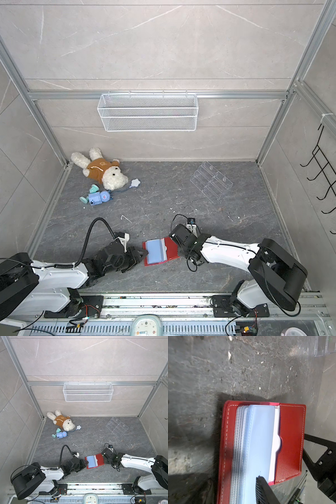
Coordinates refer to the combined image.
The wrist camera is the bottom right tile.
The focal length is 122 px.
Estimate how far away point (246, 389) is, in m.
0.12
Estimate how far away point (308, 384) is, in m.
0.35
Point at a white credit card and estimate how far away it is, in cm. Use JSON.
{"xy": [275, 449], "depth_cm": 14.0}
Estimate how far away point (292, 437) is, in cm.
16.3
